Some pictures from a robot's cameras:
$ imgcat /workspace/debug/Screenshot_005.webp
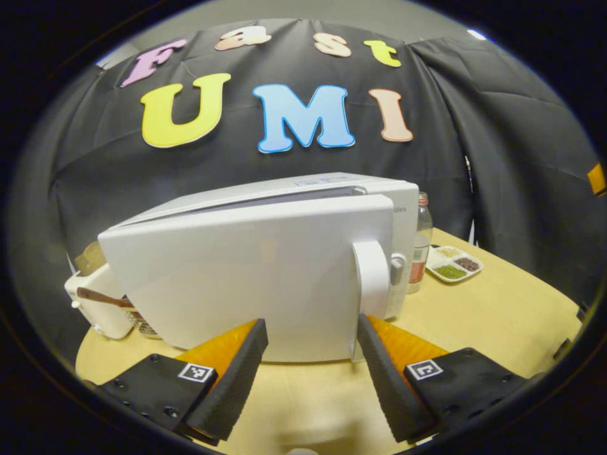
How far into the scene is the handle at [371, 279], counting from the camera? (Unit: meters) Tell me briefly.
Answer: It's roughly 0.139 meters from the lens.
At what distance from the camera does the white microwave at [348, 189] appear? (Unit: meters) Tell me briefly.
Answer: I'd estimate 0.227 meters.
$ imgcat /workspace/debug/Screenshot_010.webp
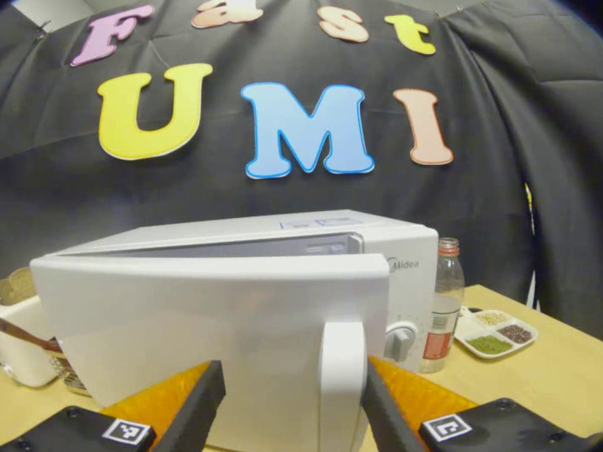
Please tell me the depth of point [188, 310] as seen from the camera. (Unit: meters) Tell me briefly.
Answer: Around 0.148 meters.
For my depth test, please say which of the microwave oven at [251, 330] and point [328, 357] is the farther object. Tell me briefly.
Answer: The microwave oven at [251, 330] lies farther out.
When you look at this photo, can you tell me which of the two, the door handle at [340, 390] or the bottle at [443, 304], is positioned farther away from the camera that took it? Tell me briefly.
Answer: The bottle is further.
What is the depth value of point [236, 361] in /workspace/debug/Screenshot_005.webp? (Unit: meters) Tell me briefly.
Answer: That's 0.081 meters.
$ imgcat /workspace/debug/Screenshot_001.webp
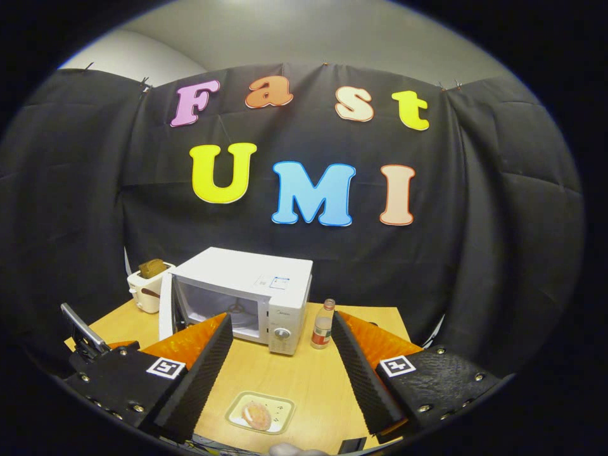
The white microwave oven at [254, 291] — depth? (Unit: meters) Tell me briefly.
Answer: 0.480 meters from the camera.
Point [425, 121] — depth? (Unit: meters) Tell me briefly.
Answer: Estimated at 0.752 meters.
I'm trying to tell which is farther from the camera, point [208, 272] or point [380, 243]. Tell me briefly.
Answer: Point [380, 243], it's more distant.
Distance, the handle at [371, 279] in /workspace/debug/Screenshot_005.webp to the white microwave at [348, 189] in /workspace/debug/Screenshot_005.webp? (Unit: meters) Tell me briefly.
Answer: I'd say 0.129 meters.
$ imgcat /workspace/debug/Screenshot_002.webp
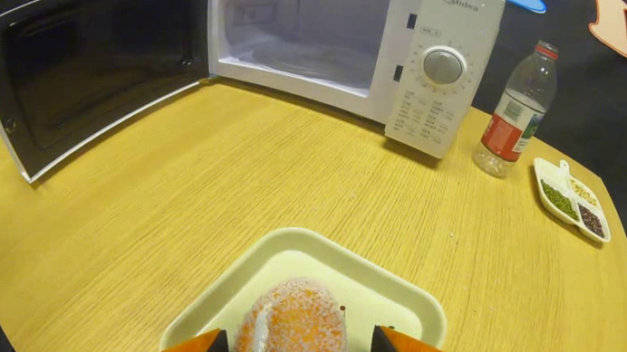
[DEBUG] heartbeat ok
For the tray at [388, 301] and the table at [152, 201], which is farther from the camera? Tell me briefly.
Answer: It would be the table.
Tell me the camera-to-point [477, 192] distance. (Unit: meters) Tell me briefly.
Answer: It's roughly 0.319 meters from the lens.
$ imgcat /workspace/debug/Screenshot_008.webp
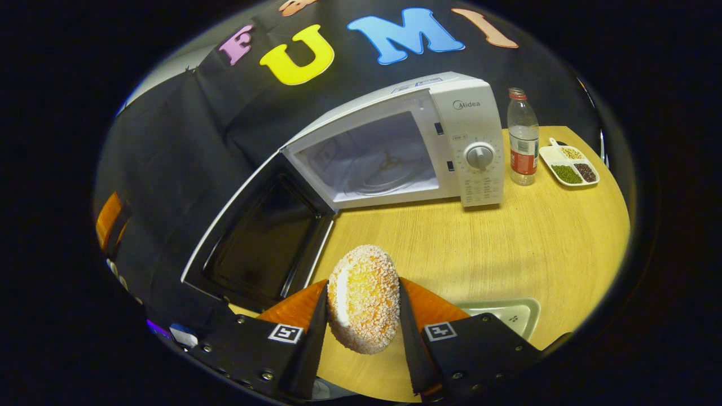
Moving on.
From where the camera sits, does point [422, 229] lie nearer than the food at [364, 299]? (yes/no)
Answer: no
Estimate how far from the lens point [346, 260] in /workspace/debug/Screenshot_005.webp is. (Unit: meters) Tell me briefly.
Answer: 0.168 meters, roughly.
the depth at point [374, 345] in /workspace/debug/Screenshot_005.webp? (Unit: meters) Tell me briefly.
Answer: I'd say 0.095 meters.
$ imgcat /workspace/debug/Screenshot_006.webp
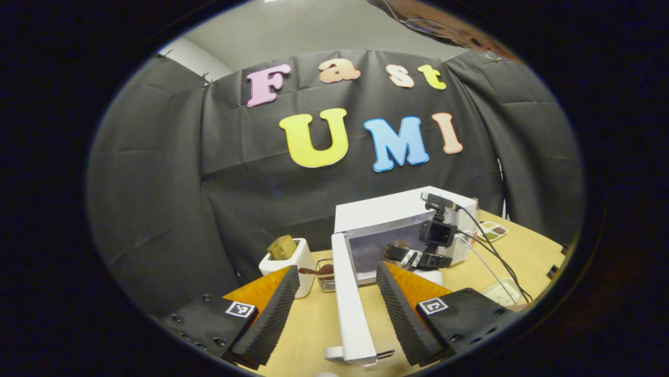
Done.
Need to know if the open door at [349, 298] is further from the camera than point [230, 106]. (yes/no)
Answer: no
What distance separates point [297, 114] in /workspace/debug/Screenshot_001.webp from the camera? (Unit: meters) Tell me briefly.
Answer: That's 0.788 meters.
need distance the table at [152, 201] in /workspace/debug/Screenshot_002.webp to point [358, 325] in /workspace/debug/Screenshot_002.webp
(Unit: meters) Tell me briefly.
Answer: Looks like 0.214 meters.
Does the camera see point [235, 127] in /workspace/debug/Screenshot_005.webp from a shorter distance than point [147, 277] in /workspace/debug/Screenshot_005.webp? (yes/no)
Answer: no
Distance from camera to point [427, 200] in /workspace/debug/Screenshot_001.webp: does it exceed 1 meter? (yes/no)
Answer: no
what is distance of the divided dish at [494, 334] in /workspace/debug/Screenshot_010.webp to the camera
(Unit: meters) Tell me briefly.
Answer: Roughly 0.397 meters.
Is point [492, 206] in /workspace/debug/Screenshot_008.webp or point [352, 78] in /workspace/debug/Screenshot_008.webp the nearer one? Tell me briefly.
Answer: Point [492, 206] in /workspace/debug/Screenshot_008.webp is nearer the lens.
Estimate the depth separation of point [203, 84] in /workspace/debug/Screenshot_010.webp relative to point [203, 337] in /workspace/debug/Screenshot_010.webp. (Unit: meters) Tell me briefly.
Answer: It's 0.501 meters deeper.
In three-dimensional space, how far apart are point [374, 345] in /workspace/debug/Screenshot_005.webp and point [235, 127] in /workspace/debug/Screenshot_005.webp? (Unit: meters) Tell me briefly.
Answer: Just about 0.715 meters.
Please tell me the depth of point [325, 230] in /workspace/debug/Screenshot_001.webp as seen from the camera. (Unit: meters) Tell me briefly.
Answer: Maybe 0.870 meters.
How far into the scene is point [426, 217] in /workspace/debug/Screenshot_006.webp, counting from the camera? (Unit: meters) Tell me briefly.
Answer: Looks like 0.404 meters.
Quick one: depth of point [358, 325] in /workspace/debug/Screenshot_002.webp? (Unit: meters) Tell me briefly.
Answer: 0.174 meters, roughly.
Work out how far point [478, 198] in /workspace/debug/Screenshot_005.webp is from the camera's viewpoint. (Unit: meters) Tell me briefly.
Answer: It's roughly 0.719 meters from the lens.
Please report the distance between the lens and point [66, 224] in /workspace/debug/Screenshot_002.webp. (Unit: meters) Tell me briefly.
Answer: It's about 0.198 meters away.
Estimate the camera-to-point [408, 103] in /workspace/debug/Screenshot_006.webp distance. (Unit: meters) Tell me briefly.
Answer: Close to 0.832 meters.
